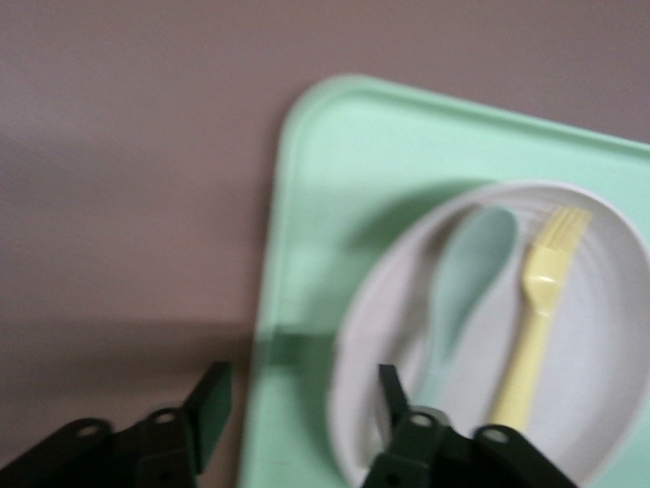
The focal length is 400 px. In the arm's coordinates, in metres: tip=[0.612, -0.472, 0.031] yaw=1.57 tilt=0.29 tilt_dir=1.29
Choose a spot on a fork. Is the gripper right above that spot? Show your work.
Fork: pixel (538, 316)
Spot straight below the gripper: (290, 366)
Error right in the picture ≈ 0.132 m
Error up in the picture ≈ 0.016 m
Picture right, in the arm's axes = (cos(yaw), sin(yaw)) = (cos(1.57), sin(1.57)) = (0.001, 1.000)
Picture up, in the arm's axes = (-sin(yaw), cos(yaw)) = (-1.000, 0.001)
Move = error right * picture right + error up * picture up = 0.132 * (0.001, 1.000) + 0.016 * (-1.000, 0.001) = (-0.016, 0.132) m
New position = tip + move = (0.612, -0.472) + (-0.016, 0.132) = (0.596, -0.340) m
Distance to move = sqrt((-0.016)^2 + 0.132^2) = 0.133 m
Lined up (within 0.02 m)? 0.133 >= 0.02, so no
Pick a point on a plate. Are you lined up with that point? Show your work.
Plate: pixel (599, 377)
Spot straight below the gripper: (290, 366)
Error right in the picture ≈ 0.181 m
Error up in the picture ≈ -0.028 m
Picture right, in the arm's axes = (cos(yaw), sin(yaw)) = (cos(1.57), sin(1.57)) = (0.001, 1.000)
Picture up, in the arm's axes = (-sin(yaw), cos(yaw)) = (-1.000, 0.001)
Move = error right * picture right + error up * picture up = 0.181 * (0.001, 1.000) + (-0.028) * (-1.000, 0.001) = (0.028, 0.181) m
New position = tip + move = (0.612, -0.472) + (0.028, 0.181) = (0.640, -0.291) m
Distance to move = sqrt(0.028^2 + 0.181^2) = 0.183 m
Lined up (within 0.02 m)? 0.183 >= 0.02, so no
